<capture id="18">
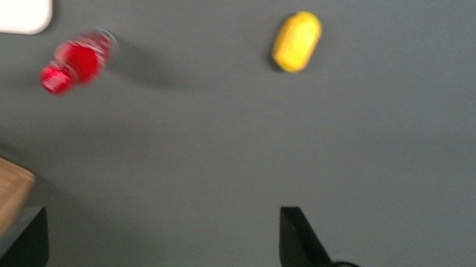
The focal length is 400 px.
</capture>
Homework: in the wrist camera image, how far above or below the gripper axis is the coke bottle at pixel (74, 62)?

Up by 0.036 m.

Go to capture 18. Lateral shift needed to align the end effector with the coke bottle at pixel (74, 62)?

Left by 0.108 m.

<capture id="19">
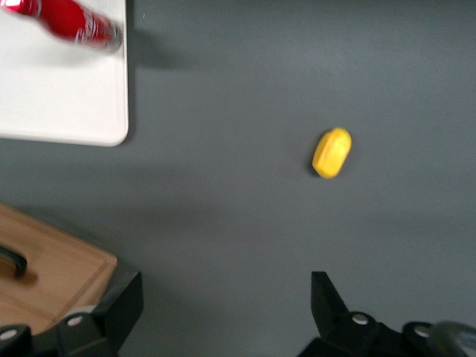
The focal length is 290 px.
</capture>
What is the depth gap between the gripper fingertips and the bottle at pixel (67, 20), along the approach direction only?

0.193 m.

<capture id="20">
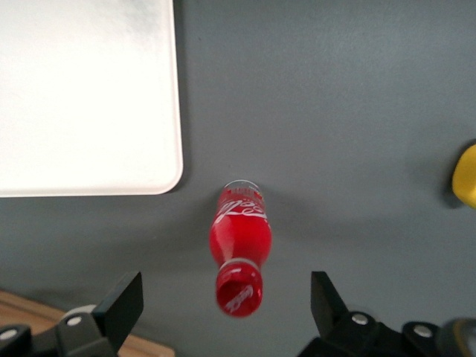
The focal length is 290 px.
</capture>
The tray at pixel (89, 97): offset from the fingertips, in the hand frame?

Left by 0.155 m, then up by 0.120 m, then forward by 0.169 m.

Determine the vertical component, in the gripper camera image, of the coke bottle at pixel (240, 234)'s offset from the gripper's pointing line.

Up by 0.006 m.

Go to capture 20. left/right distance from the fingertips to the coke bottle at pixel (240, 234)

Right by 0.008 m.

